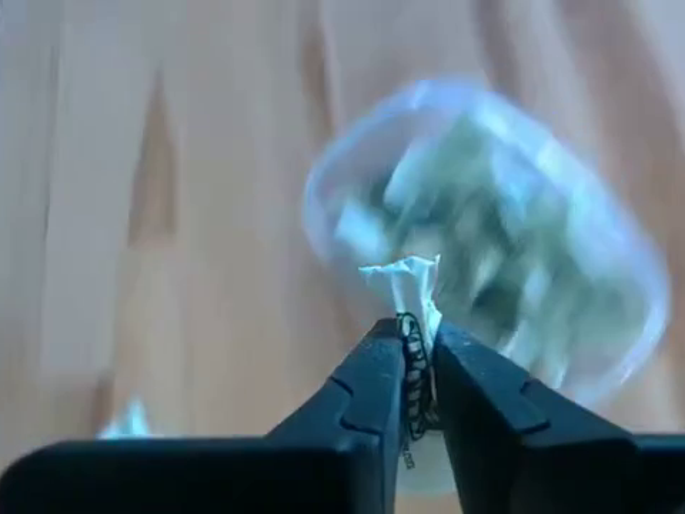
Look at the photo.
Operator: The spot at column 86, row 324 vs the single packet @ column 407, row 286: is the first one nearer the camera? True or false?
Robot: False
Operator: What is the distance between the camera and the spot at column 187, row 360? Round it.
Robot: 24 centimetres
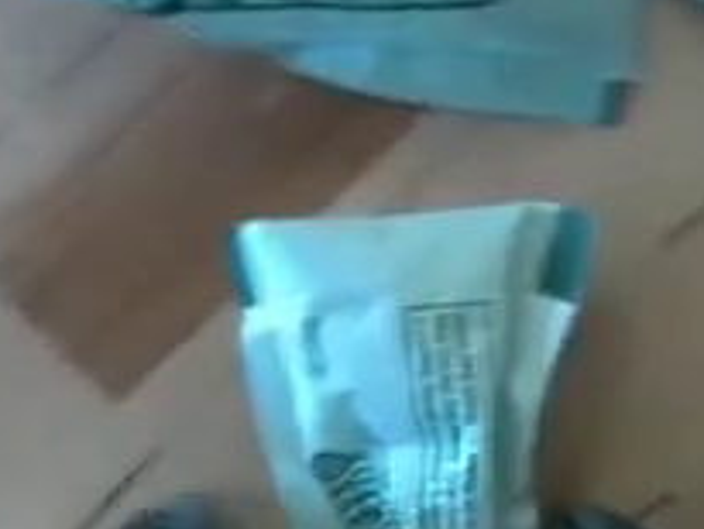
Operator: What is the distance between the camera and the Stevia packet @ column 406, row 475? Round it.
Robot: 9 centimetres
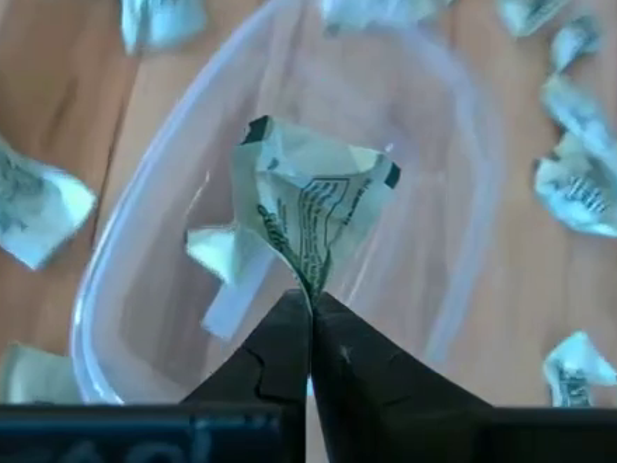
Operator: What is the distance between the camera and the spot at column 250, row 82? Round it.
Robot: 17 centimetres
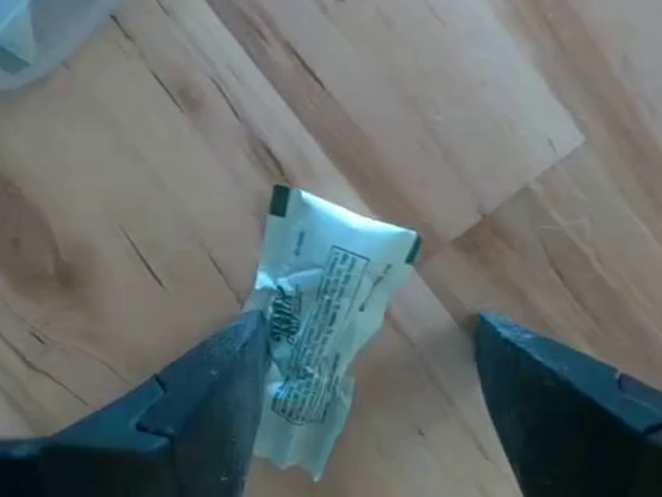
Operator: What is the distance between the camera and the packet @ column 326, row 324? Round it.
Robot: 9 centimetres
